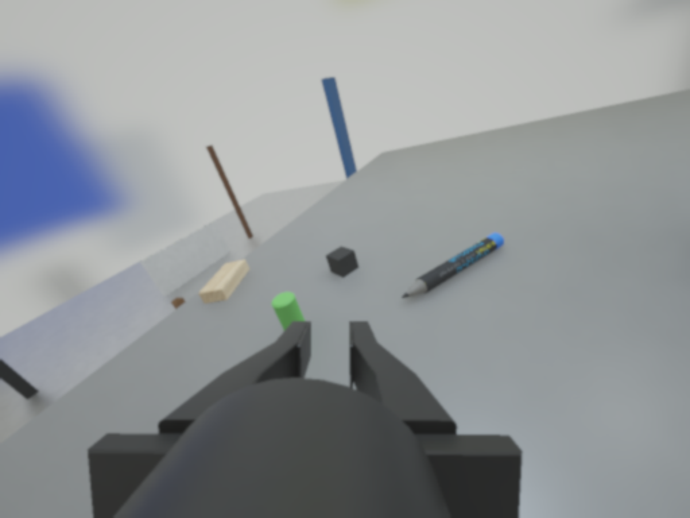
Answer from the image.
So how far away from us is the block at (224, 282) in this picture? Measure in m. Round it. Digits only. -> 0.34
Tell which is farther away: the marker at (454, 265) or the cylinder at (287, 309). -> marker
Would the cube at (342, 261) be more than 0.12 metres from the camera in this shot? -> Yes.
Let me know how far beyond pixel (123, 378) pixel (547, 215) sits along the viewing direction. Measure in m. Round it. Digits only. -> 0.06
